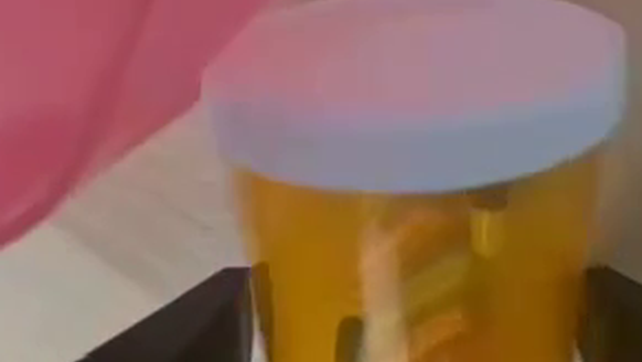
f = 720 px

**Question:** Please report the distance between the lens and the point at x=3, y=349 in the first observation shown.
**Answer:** 0.156 metres.

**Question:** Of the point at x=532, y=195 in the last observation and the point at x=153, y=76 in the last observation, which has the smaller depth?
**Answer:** The point at x=532, y=195 in the last observation.

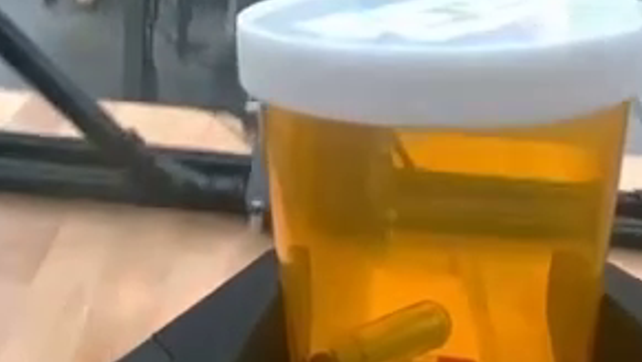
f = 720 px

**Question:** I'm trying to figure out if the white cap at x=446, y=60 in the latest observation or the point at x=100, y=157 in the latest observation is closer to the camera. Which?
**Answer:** The white cap at x=446, y=60 in the latest observation.

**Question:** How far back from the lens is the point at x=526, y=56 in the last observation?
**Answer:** 0.067 metres.

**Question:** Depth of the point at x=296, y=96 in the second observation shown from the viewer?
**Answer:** 0.075 metres.

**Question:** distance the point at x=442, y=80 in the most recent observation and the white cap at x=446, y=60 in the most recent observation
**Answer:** 0.002 metres.

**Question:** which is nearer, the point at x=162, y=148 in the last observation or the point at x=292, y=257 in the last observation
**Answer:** The point at x=292, y=257 in the last observation.

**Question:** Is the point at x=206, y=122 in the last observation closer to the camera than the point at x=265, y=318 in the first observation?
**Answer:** No.

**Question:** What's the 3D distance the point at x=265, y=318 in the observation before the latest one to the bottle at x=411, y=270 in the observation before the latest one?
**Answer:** 0.027 metres.

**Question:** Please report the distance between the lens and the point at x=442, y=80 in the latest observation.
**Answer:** 0.068 metres.

